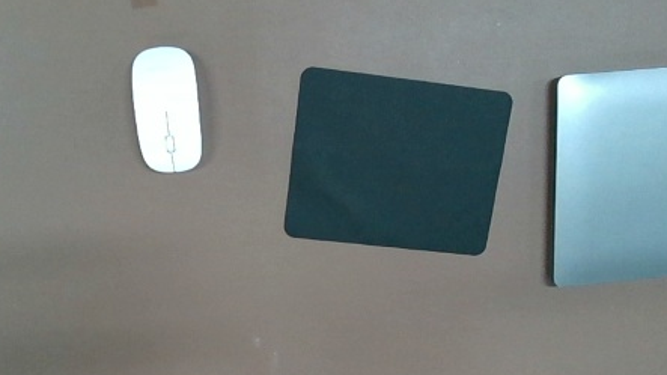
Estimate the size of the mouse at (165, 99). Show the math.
Real size ~ 11.3 cm
Opposite edges: (160, 45), (172, 171)
Apparent size = sqrt((172 - 160)**2 + (171 - 45)**2) = 127 px
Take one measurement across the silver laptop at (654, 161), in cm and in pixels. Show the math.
Real size ~ 21.0 cm
Opposite edges: (654, 68), (654, 276)
Apparent size = 276 - 68 = 208 px
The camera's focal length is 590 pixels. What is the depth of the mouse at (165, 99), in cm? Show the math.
Depth = focal length * real size / apparent size = 590 * 11.3 / 127 = 52.5 cm
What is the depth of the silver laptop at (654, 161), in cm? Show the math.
Depth = focal length * real size / apparent size = 590 * 21.0 / 208 = 59.6 cm
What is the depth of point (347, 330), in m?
0.603
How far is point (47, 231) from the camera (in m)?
0.562
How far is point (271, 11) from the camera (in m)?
0.532
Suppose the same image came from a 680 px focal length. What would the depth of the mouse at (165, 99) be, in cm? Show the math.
Depth = focal length * real size / apparent size = 680 * 11.3 / 127 = 60.5 cm
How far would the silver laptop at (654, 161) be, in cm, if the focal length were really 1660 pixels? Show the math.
Depth = focal length * real size / apparent size = 1660 * 21.0 / 208 = 167.6 cm
